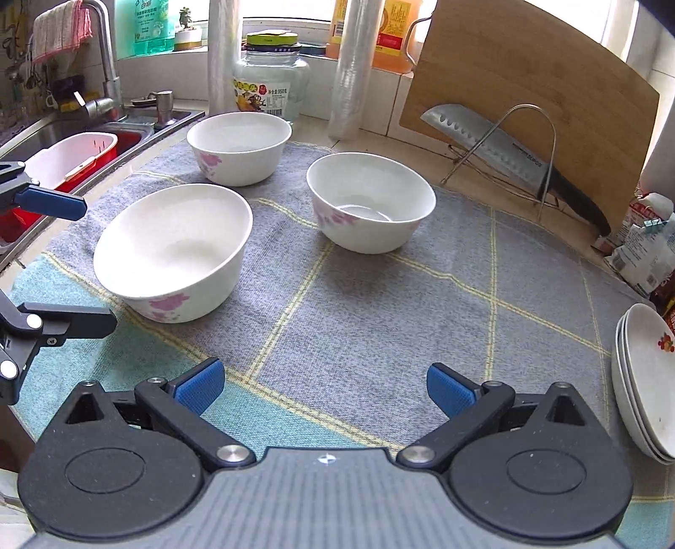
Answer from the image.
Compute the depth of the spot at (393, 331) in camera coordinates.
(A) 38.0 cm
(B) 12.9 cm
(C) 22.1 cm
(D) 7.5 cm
(C) 22.1 cm
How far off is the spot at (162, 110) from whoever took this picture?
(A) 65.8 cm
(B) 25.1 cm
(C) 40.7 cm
(C) 40.7 cm
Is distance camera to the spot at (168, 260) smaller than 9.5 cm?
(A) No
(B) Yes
(A) No
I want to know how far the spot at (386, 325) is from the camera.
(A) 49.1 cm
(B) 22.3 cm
(B) 22.3 cm
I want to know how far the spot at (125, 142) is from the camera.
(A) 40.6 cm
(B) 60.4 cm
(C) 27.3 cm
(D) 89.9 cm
(A) 40.6 cm
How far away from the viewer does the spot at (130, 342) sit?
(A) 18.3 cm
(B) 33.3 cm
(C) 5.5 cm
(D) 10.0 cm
(A) 18.3 cm
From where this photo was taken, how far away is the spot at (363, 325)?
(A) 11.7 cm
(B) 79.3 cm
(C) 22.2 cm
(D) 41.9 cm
(C) 22.2 cm
